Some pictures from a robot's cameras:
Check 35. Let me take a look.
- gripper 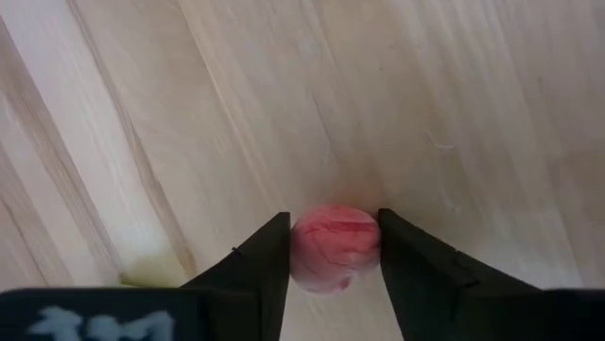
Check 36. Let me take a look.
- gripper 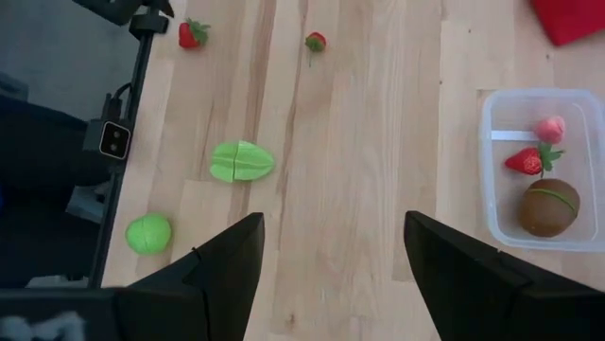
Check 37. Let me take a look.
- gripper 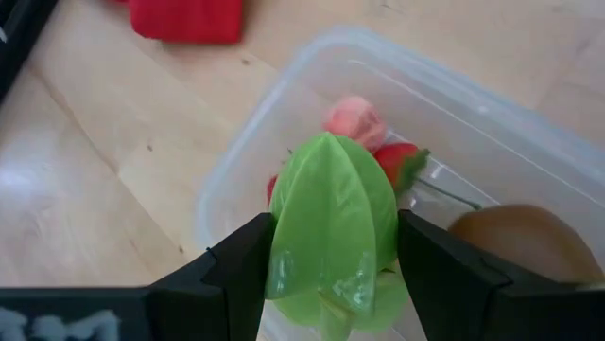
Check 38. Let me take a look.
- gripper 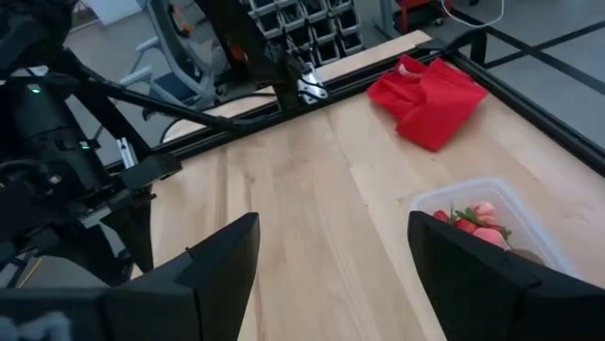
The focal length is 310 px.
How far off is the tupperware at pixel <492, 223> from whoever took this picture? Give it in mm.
376 mm.
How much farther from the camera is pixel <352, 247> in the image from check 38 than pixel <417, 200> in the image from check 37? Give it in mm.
282 mm.
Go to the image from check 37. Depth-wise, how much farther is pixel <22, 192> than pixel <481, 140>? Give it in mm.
147 mm.
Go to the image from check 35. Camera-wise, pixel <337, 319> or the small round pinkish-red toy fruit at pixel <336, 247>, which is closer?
The small round pinkish-red toy fruit at pixel <336, 247>.
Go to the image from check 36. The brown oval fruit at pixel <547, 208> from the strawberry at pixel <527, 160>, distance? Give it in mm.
58 mm.
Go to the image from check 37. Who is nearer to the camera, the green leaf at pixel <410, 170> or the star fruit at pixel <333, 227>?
The star fruit.
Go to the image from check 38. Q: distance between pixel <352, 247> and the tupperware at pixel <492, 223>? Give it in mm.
181 mm.
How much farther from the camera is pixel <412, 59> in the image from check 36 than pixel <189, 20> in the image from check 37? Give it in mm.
198 mm.
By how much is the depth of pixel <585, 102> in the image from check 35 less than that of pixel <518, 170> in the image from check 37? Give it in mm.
73 mm.
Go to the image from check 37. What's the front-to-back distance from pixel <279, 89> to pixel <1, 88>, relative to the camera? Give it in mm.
129 mm.
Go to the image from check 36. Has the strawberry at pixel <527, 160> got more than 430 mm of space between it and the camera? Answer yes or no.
No.
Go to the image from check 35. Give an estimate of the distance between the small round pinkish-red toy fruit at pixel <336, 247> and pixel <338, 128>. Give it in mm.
34 mm.
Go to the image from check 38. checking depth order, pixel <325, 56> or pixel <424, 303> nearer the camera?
Pixel <424, 303>.
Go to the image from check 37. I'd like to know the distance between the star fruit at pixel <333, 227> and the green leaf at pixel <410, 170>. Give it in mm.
76 mm.
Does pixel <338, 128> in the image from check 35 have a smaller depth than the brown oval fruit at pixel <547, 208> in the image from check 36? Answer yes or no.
Yes.
